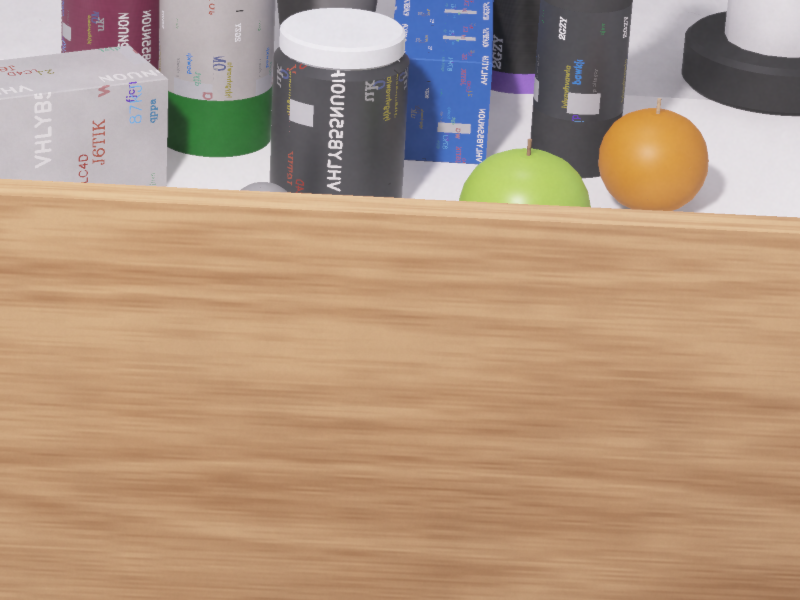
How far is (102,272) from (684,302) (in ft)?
0.905

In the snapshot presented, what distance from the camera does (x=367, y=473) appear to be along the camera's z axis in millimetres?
1382

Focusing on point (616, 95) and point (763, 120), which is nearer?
point (616, 95)

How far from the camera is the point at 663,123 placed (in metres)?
1.791

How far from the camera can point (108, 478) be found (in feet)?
4.540

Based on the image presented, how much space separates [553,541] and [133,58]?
0.559 meters

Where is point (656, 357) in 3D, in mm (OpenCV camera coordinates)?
(123, 28, 1355)

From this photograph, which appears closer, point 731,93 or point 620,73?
point 620,73

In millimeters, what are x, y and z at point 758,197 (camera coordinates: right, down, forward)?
(235, -67, 1854)

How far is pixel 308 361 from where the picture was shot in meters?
1.357

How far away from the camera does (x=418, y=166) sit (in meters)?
1.873

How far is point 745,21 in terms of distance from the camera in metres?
2.005

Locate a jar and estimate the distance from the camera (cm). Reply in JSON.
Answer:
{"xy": [339, 104], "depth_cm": 173.5}

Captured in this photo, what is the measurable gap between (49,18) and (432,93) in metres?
0.380

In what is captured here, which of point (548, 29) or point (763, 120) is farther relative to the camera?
point (763, 120)

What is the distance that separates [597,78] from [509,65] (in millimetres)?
168

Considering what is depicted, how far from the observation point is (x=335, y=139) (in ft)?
5.724

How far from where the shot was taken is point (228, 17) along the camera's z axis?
72.02 inches
